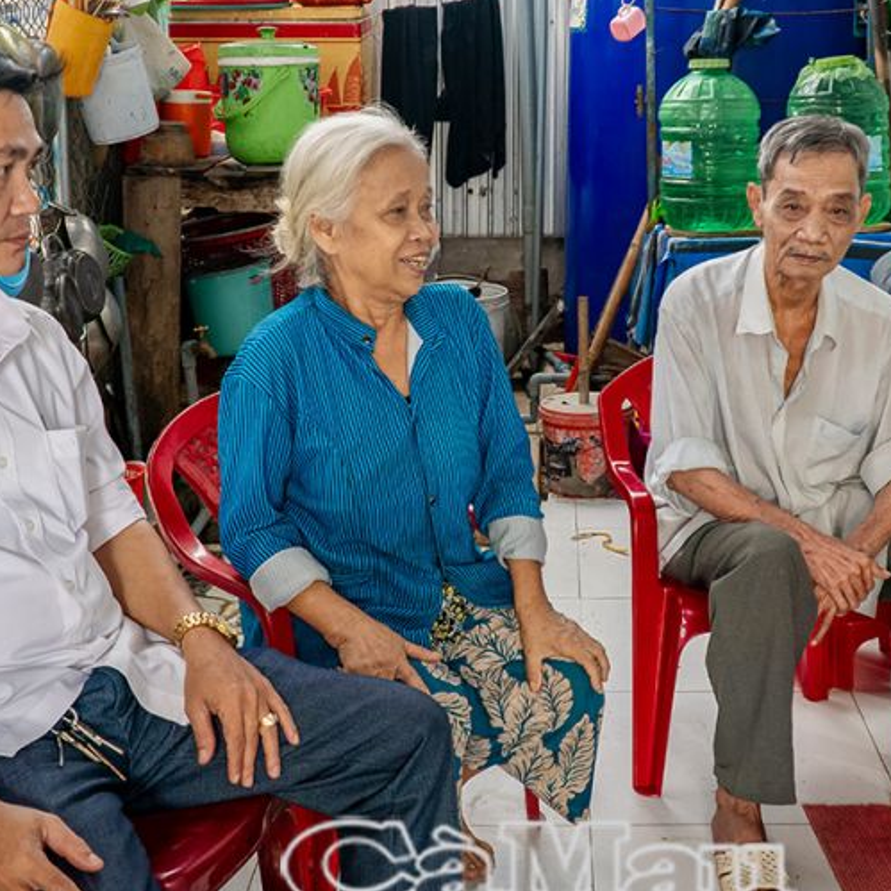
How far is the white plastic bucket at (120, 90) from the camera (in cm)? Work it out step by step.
Edges: (121, 47), (121, 143)
Actual size: about 27.3 cm
Size in the image = 143 - 47 = 96 px
Focal length: about 1400 px
Depth = focal length * actual size / size in the image = 1400 * 27.3 / 96 = 398.1 cm
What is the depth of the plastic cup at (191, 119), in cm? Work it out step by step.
Edges: (196, 90), (196, 158)
Actual size: about 22.5 cm
Size in the image = 158 - 90 = 68 px
Depth = focal length * actual size / size in the image = 1400 * 22.5 / 68 = 463.2 cm
